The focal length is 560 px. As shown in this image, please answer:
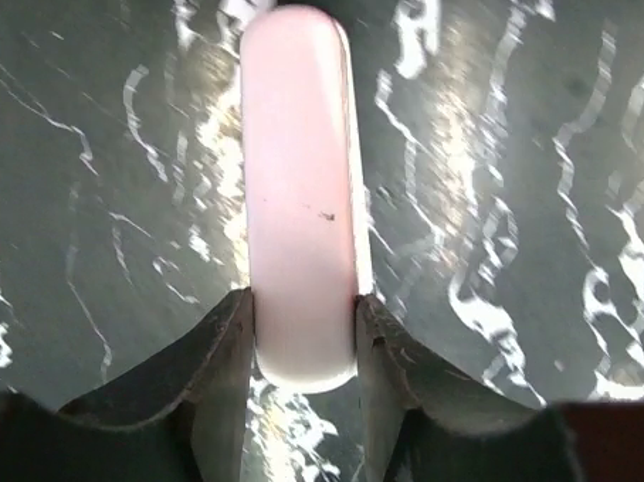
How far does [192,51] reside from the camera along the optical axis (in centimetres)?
18.4

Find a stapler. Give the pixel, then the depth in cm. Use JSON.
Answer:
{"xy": [297, 169], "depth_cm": 14.5}

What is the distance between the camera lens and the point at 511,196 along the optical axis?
0.208m

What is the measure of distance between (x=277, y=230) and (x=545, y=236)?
120mm

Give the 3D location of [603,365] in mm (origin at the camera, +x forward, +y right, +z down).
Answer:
(242, 122, 54)

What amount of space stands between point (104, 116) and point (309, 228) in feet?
0.317

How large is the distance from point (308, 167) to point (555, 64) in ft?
0.335

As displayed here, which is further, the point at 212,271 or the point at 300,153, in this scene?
the point at 212,271

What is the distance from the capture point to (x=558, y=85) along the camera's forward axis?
191 millimetres

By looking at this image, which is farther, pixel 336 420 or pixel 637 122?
pixel 336 420

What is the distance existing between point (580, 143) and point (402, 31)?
0.253ft

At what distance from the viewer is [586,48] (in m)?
0.186

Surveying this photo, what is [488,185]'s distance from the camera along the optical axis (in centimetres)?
20.6

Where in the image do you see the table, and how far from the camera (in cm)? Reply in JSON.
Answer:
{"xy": [565, 99], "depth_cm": 19.3}

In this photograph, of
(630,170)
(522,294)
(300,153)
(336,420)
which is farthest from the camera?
(336,420)

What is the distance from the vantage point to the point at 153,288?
22.2 cm

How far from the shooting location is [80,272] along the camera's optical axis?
0.715ft

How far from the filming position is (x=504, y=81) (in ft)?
0.623

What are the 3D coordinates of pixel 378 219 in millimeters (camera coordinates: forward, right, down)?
(211, 21, -8)
